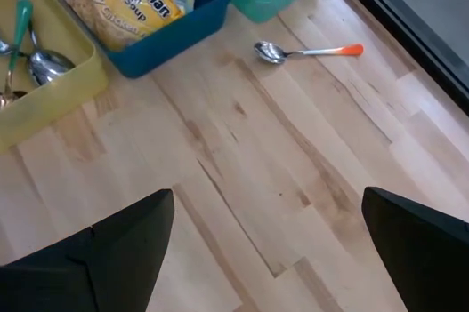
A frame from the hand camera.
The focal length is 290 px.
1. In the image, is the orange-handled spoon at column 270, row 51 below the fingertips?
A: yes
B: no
B
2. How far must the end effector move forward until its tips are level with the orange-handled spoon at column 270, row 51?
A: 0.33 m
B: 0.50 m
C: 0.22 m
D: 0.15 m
A
